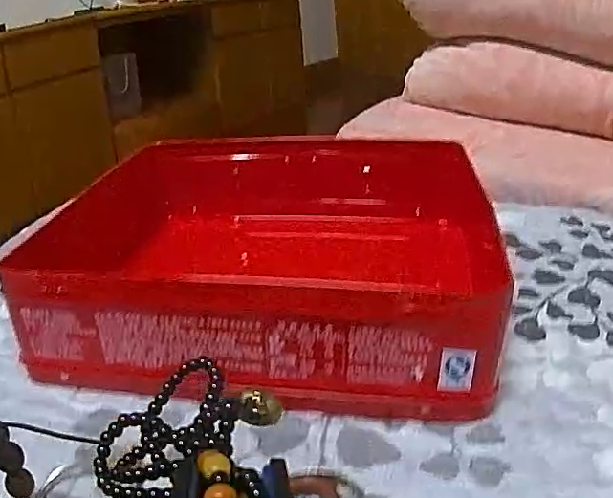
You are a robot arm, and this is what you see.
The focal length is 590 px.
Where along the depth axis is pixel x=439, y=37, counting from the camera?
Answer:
103.5 cm
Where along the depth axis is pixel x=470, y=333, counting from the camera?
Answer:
23.6 cm
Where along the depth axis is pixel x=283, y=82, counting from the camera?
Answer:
284.4 cm
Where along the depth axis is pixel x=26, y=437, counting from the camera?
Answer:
24.8 cm
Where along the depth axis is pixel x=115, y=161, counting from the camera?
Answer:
199.1 cm
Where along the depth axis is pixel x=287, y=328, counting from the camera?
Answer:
24.8 cm
